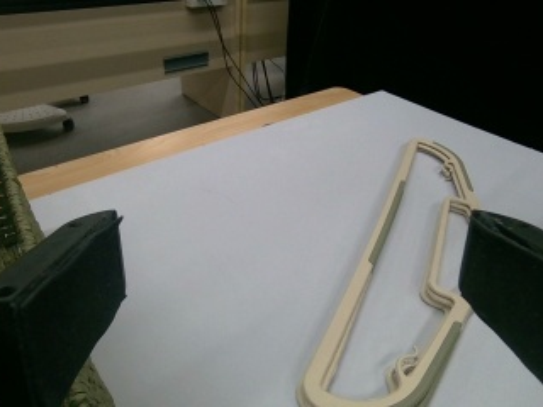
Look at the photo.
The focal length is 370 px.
(1) Depth reading at pixel (168, 343) (cm)? Leave out the unit.
Solution: 26.7
(2) what is distance of pixel (163, 107) to the camera
Measure in cm. Leave out the unit.
Solution: 201.0
(3) Give me the depth of pixel (289, 21). Measure in cm. Leave out the unit.
Solution: 147.8
